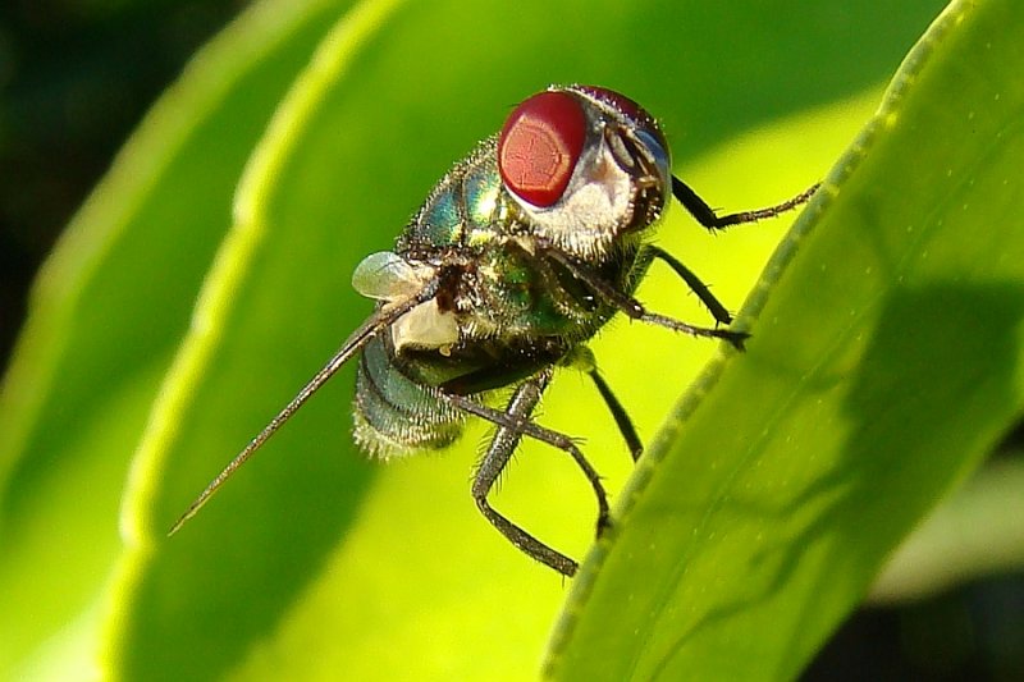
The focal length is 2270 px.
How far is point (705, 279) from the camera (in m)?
0.040
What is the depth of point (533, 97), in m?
0.039
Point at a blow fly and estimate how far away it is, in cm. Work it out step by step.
Location: (513, 291)
Opposite edges: (170, 531), (657, 127)
Apparent span = √((657 - 170)² + (531 - 127)²) = 633 px
Real span ≈ 1.1 cm
Distance = focal length · real span / apparent span = 2270 · 1.1 / 633 = 3.9 cm
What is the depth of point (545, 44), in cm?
3.9
